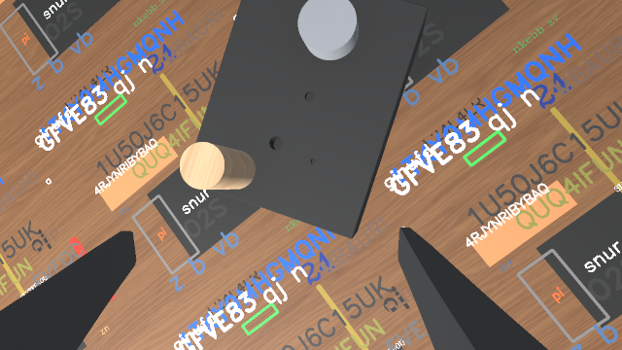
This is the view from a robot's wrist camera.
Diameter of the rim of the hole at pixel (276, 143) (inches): 0.4 inches
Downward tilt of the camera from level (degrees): 80 deg
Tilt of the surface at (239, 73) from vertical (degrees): 90 deg
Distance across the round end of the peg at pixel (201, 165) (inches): 1.1 inches
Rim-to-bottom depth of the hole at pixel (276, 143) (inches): 0.5 inches
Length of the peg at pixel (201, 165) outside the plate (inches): 2.3 inches
